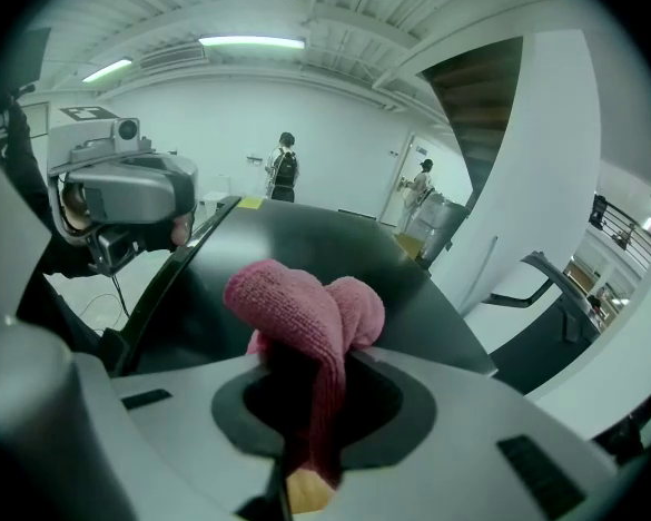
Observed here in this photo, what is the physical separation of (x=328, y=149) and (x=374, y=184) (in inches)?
48.31

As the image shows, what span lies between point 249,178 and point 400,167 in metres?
3.173

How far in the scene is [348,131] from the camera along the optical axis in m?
2.747

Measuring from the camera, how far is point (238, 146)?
2.579 meters

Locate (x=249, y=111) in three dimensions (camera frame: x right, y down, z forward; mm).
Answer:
(-1341, -2653, 2267)

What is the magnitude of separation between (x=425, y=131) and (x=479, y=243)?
3503mm

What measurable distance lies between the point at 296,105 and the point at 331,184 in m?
1.650

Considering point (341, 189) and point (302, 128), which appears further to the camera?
point (341, 189)

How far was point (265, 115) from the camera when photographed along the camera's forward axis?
2.359m

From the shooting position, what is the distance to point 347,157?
303.2cm

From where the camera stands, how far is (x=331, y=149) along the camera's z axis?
114.32 inches

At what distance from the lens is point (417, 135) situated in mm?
2849

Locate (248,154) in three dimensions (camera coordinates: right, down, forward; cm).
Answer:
(-144.1, -200.6, 270.5)

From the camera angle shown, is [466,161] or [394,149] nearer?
[466,161]

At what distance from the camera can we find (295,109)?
2390mm

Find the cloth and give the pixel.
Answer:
[305,303]

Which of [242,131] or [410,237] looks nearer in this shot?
[410,237]

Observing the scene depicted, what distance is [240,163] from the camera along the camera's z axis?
9.067ft
